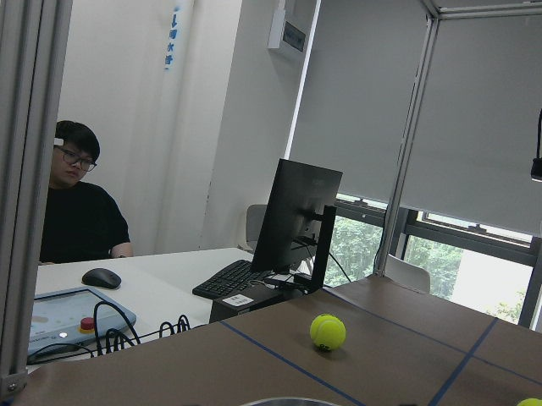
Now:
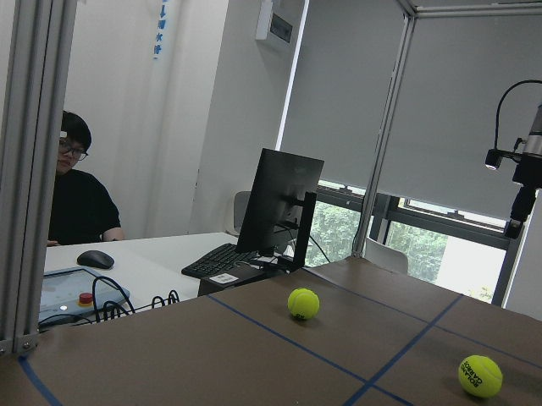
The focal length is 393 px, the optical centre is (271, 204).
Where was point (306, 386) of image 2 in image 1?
out of view
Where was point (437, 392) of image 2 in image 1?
out of view
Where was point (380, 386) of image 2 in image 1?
out of view
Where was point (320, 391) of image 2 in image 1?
out of view
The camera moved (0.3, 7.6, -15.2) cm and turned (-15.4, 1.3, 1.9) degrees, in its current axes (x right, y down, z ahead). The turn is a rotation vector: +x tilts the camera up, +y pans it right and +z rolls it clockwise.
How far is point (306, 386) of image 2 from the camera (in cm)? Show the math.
In image 1: out of view, so can't triangulate
Depth by eye ≈ 47.2 cm
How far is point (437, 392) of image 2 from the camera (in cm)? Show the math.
In image 1: out of view, so can't triangulate
Depth by eye ≈ 55.3 cm
